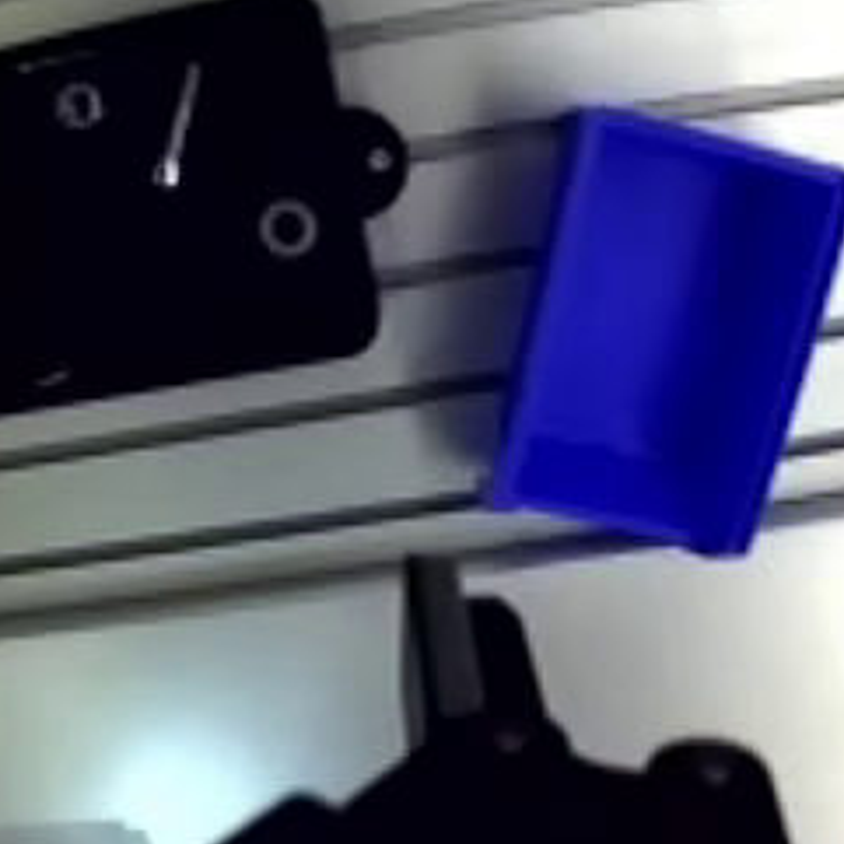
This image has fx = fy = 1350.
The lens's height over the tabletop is 54cm.
